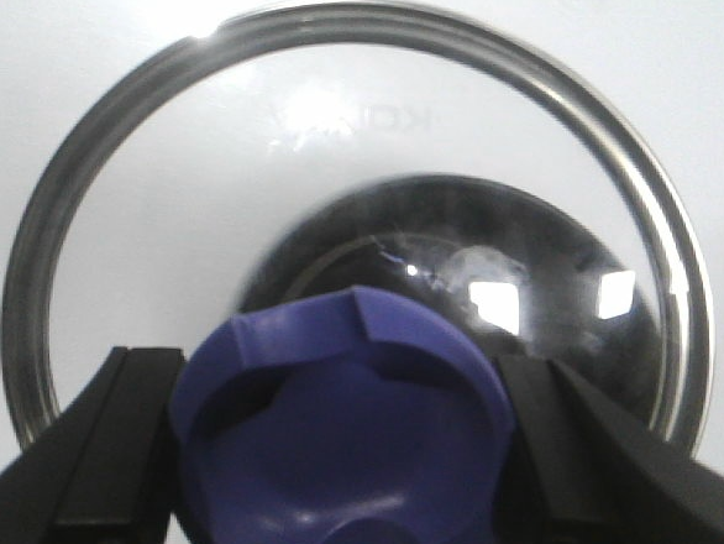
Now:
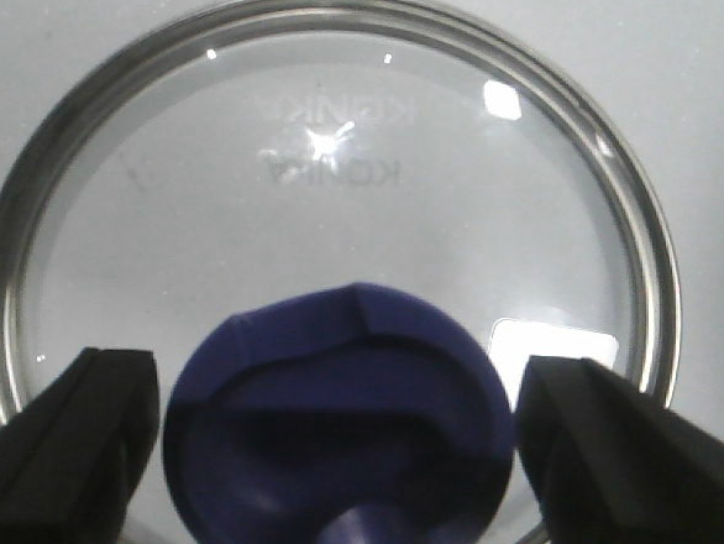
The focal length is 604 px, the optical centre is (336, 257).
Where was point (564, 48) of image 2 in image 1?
[69, 273]
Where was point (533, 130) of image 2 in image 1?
[64, 312]
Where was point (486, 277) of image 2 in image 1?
[57, 391]
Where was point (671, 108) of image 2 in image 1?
[128, 288]
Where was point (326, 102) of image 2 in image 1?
out of view
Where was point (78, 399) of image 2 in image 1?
on the gripper
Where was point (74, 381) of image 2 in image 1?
on the gripper
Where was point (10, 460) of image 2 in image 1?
on the gripper
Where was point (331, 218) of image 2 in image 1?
out of view
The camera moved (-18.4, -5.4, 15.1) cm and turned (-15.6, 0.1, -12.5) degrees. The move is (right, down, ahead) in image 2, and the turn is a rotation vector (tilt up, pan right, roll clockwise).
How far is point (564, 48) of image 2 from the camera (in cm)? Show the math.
Match in image 1: (69, 273)
Lens distortion: small
With the camera's turn undone = (69, 273) rotated by (15.6, -0.1, 12.5) degrees = (77, 45)
Shift in x = 77 - 564 = -487 px
Pixels from centre = 77 - 336 = -259 px
Depth = (focal length * move right - pixels from centre * move ahead) / shift = (604 * (-18.4) - (-259) * 15.1) / (-487) = (-11113.6 - (-3910.9)) / (-487) = -7202.7 / (-487) = 14.8 cm
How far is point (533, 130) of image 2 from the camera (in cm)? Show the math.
Match in image 1: (64, 312)
Lens distortion: small
With the camera's turn undone = (64, 312) rotated by (15.6, -0.1, 12.5) degrees = (68, 85)
Shift in x = 68 - 533 = -465 px
Pixels from centre = 68 - 336 = -268 px
Depth = (focal length * move right - pixels from centre * move ahead) / shift = (604 * (-18.4) - (-268) * 15.1) / (-465) = (-11113.6 - (-4046.8)) / (-465) = -7066.8 / (-465) = 15.2 cm
